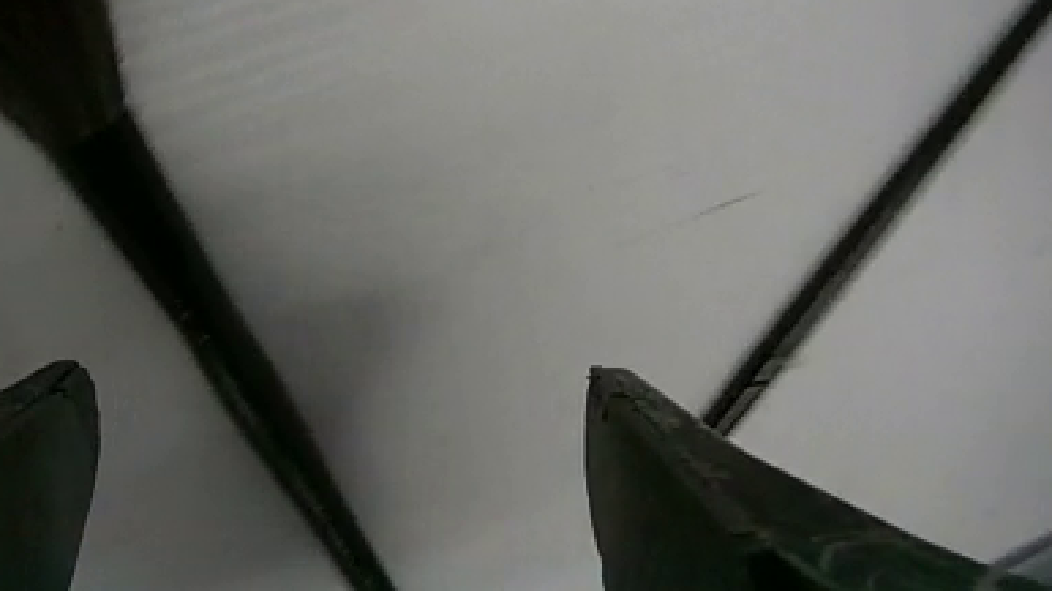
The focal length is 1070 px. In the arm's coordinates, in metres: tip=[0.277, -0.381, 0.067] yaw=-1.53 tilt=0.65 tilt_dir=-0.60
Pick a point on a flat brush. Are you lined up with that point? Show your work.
Flat brush: at (148, 238)
Where the gripper would land if it went straight down: (226, 261)
Gap right in the image ~ -0.014 m
Gap up in the image ~ 0.008 m
Image right, in the arm's axes = (cos(yaw), sin(yaw)) = (cos(-1.53), sin(-1.53)) = (0.041, -0.999)
Image up, in the arm's axes = (-sin(yaw), cos(yaw)) = (0.999, 0.041)
Move = gap right * image right + gap up * image up = -0.014 * (0.041, -0.999) + 0.008 * (0.999, 0.041) = (0.007, 0.014) m
Goal = tip + move = (0.277, -0.381) + (0.007, 0.014) = (0.284, -0.367) m
Distance to move = sqrt(0.007**2 + 0.014**2) = 0.016 m
Lined up (within 0.02 m)? 0.016 < 0.02, so yes
